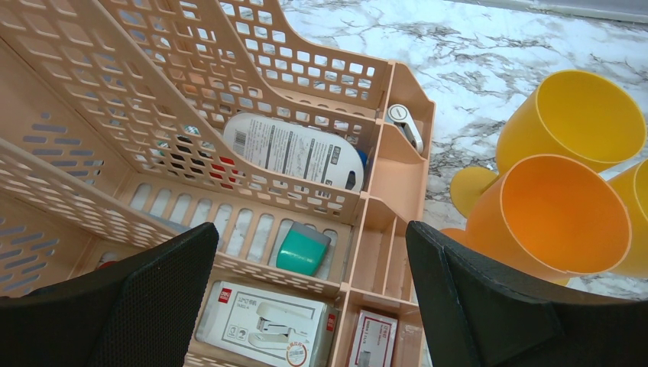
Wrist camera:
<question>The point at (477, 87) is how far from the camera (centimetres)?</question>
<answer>46.5</answer>
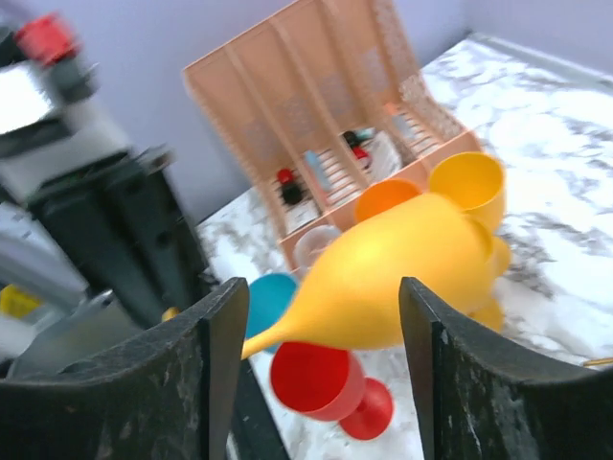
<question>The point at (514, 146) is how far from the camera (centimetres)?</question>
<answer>64.8</answer>
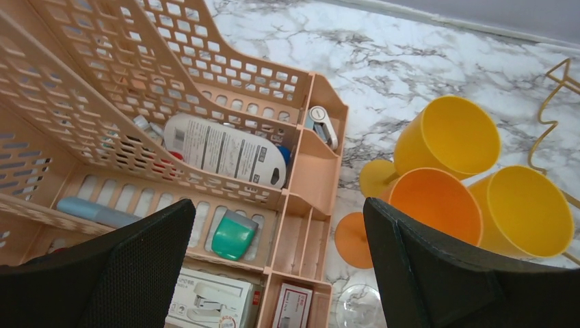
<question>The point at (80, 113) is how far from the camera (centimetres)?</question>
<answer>23.3</answer>
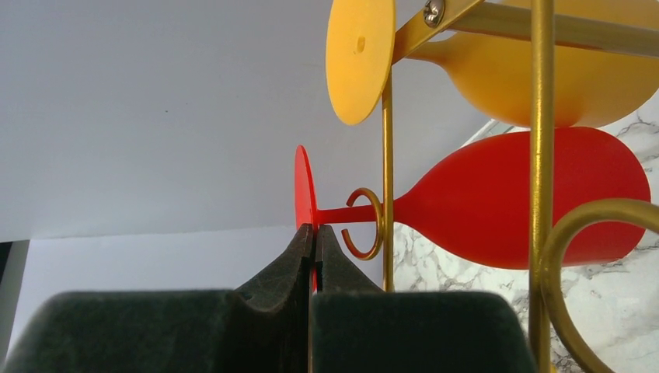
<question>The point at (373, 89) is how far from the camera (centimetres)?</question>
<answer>13.8</answer>
